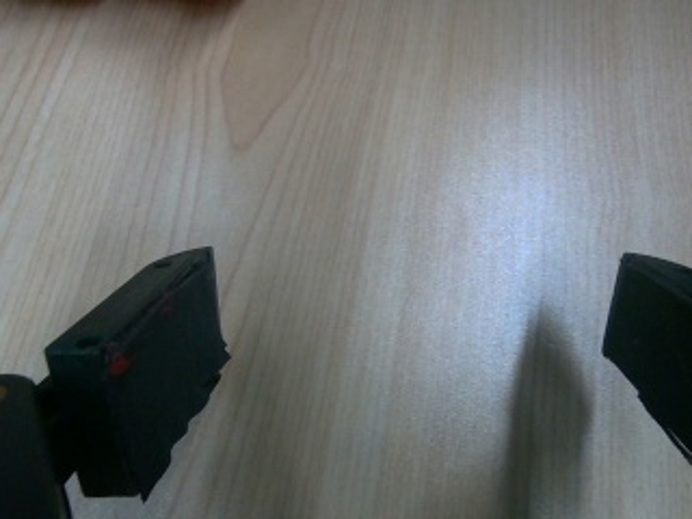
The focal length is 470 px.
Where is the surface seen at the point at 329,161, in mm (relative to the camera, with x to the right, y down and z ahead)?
(-4, -26, 124)

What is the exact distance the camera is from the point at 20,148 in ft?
0.411

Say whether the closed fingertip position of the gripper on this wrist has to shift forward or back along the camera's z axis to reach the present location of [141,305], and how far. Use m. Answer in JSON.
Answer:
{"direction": "back", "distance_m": 0.041}

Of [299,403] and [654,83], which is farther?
[654,83]

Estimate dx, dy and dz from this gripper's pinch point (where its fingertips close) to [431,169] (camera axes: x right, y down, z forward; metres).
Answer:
(0.007, -0.031, 0.010)

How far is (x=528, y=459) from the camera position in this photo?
0.100m

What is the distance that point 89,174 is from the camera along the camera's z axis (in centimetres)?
12.3

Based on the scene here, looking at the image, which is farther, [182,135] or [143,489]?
[182,135]

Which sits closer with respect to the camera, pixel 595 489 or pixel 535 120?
pixel 595 489

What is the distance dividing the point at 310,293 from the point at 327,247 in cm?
1.2

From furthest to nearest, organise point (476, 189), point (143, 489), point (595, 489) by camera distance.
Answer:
point (476, 189) → point (595, 489) → point (143, 489)

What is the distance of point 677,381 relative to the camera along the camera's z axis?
0.071 m

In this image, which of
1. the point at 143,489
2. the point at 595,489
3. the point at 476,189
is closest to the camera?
the point at 143,489

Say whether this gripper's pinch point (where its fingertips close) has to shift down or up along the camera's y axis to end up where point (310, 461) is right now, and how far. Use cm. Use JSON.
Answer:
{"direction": "down", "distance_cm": 3.6}

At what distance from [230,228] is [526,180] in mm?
78

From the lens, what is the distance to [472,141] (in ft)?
0.413

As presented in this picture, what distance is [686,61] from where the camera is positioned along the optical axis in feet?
0.443

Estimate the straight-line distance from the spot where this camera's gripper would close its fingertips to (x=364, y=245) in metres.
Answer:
0.016

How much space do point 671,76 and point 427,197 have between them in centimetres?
8.6

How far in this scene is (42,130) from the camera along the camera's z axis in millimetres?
127

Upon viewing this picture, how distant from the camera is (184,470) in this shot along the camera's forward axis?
0.328 feet

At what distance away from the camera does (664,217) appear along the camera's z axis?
0.119m

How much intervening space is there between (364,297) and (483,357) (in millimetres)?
31

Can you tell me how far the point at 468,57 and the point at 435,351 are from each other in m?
0.086

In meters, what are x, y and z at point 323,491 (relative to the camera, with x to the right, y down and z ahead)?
(-0.005, 0.049, 0.098)

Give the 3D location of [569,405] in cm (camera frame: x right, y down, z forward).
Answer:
(5.1, 3.3, 10.4)
